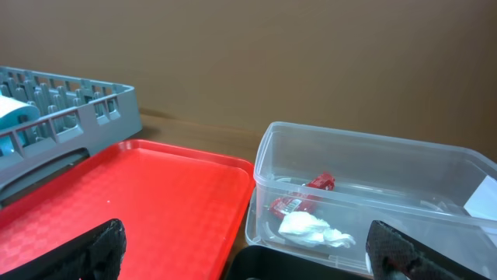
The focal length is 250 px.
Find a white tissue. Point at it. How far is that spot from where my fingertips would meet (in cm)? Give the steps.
Where the fingertips would meet: at (245, 231), depth: about 9.5 cm
White tissue: at (304, 229), depth: about 29.5 cm
Forward = object depth - fingertip depth = 29.5 - 9.5 = 20.0 cm
Right of the fingertips: about 6.9 cm
Down from the fingertips: about 7.1 cm
Distance = sqrt(forward^2 + right^2 + down^2) = sqrt(20.0^2 + 6.9^2 + 7.1^2) = 22.3 cm
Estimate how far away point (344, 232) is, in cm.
27.9
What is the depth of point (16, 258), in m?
0.278
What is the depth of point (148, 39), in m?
0.616
